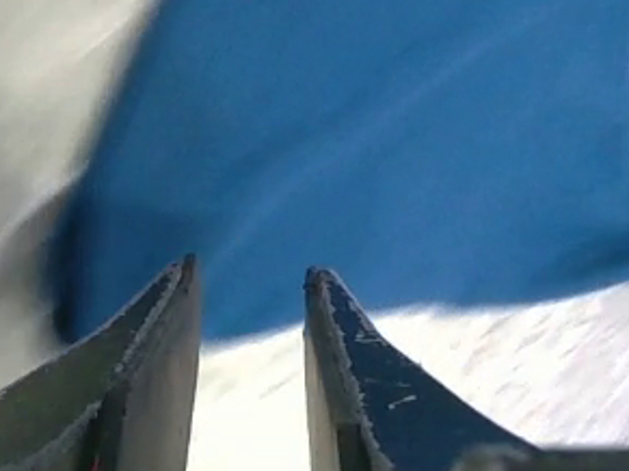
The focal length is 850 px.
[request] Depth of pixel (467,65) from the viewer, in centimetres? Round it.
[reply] 25
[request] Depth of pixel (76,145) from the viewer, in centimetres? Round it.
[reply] 16
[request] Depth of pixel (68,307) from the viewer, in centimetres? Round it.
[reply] 17
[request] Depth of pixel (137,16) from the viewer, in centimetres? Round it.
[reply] 16
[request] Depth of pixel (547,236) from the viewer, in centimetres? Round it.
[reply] 37
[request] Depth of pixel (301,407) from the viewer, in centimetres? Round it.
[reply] 27
